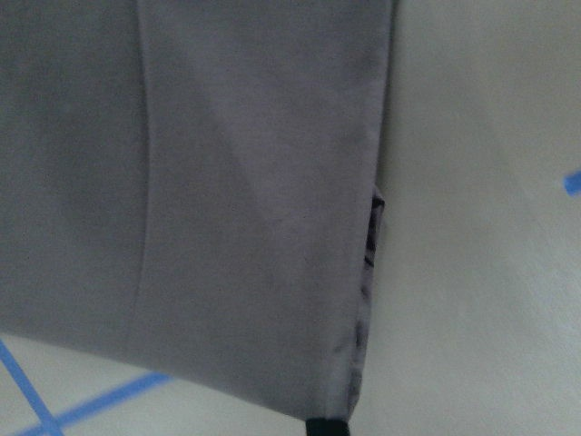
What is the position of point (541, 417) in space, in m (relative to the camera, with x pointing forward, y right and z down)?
(0.221, 0.132, 0.106)

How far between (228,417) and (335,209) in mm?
141

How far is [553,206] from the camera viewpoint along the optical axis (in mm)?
204

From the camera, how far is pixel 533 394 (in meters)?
0.22

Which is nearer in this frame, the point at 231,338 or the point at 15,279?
the point at 231,338

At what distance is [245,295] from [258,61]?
0.12 metres

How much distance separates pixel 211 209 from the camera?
8.89 inches

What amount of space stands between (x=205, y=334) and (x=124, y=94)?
0.14 m

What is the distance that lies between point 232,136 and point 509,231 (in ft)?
0.49

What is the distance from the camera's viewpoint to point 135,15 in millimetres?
224

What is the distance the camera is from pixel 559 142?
7.81 inches

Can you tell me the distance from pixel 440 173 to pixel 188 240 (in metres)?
0.14

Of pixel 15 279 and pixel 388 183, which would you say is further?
pixel 15 279

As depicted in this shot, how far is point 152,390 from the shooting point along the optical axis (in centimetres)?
25.6

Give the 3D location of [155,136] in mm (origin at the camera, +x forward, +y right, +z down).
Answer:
(231, -75, -44)

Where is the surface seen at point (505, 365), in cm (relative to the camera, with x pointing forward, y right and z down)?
(22.0, 11.2, 7.8)

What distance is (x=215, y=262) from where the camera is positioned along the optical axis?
0.742ft

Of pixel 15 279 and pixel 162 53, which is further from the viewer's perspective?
pixel 15 279

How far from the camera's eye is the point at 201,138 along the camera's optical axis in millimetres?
224

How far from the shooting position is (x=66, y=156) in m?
0.24

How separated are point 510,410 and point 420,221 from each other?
0.11 metres
